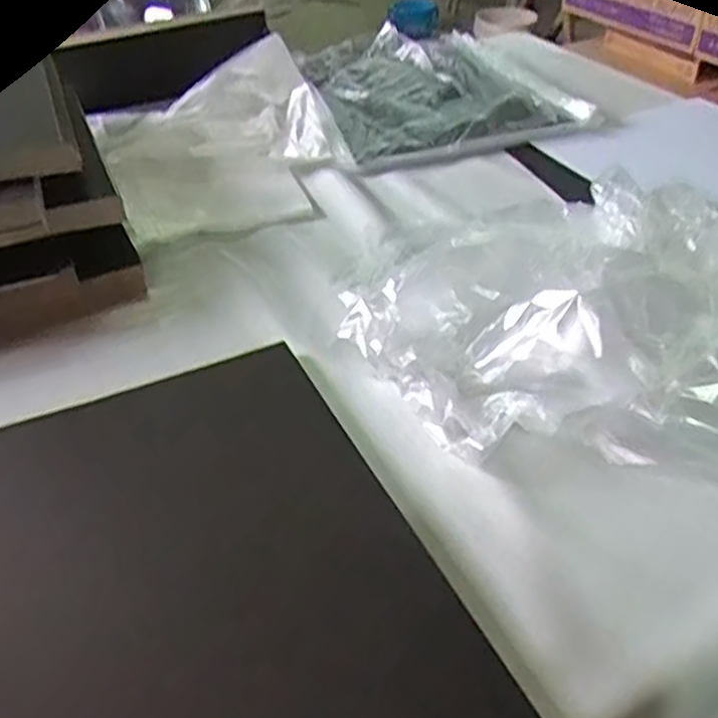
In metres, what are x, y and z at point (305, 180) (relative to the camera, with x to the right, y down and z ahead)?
(-0.077, -0.256, 1.061)

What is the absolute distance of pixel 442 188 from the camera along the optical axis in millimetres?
1049

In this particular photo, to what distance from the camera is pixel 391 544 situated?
56.7 cm

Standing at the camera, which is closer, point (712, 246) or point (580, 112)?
point (712, 246)

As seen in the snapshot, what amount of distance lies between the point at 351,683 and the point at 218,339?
1.297 feet

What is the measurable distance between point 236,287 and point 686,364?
50.5cm

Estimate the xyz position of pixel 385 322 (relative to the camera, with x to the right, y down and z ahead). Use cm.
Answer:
(2.6, -3.6, 72.7)

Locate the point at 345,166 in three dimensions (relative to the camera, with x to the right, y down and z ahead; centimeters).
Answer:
(-2.0, -27.8, 106.6)

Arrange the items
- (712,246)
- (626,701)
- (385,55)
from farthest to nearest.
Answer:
(385,55)
(712,246)
(626,701)

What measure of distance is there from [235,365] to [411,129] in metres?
0.53

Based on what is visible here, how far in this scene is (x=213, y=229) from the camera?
3.157ft

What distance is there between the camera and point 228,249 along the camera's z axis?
94.6cm

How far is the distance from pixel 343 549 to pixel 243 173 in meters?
0.64

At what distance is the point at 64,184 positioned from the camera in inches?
32.52

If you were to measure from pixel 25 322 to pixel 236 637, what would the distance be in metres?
0.44

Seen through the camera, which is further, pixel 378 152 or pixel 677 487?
pixel 378 152

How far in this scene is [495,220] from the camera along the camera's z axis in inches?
31.70

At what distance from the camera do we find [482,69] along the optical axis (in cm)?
127.5

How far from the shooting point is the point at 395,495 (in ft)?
2.08

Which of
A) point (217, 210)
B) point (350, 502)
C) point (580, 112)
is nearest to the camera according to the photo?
point (350, 502)

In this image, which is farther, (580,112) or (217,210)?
(580,112)

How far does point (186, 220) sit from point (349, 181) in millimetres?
239

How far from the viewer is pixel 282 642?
1.906 feet
